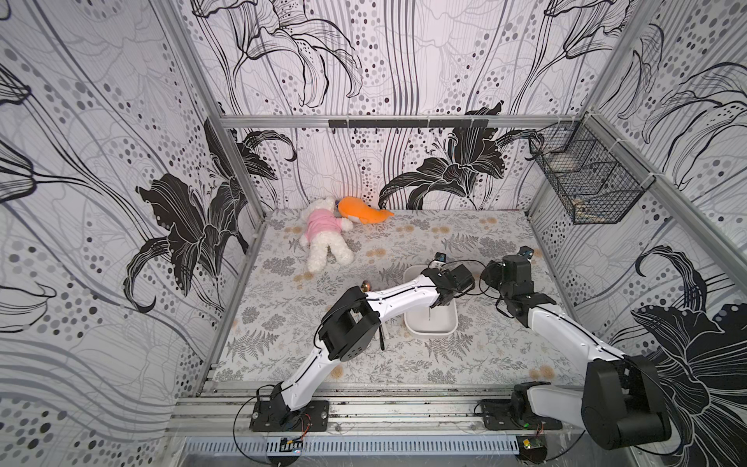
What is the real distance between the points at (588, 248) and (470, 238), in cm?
38.9
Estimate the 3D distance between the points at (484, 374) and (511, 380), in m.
0.075
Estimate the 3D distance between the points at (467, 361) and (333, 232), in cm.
62.3
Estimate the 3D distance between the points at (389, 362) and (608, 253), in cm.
73.8
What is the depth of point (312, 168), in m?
1.102
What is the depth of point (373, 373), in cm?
82.8
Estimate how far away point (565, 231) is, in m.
1.064
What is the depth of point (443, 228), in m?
1.188
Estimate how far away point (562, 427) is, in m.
0.724
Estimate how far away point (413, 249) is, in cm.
111.6
